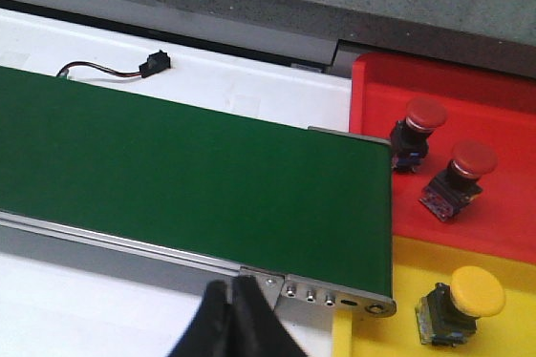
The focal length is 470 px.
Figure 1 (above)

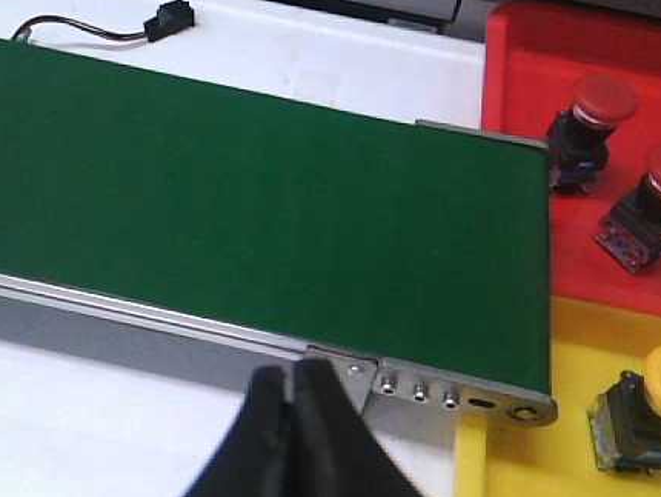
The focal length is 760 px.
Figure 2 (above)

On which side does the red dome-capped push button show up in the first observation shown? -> right
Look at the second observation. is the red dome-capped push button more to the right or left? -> right
